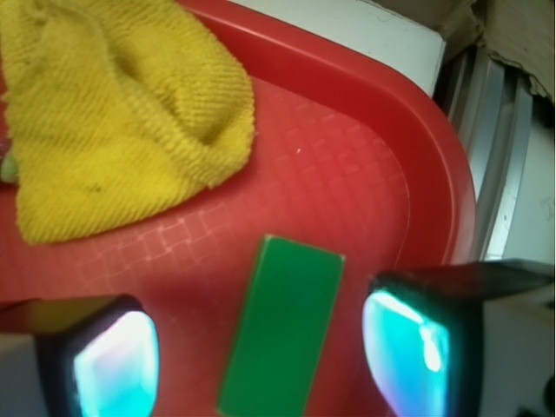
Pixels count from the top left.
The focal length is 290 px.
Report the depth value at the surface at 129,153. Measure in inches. 3.6
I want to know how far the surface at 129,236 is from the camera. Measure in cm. 10.9
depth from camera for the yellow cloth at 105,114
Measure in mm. 88
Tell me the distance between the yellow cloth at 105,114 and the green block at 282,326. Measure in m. 0.090
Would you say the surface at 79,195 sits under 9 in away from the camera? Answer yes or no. yes
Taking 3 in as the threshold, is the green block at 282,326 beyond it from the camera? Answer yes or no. yes
